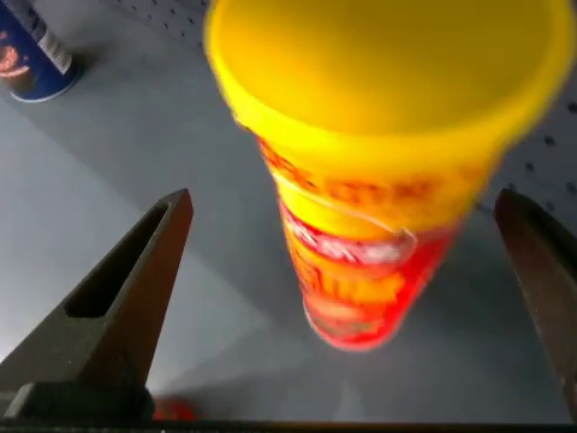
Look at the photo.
Seen from the camera, the yellow-lidded red can @ (373, 229) lies further off than point (540, 71) by about 2.3 cm.
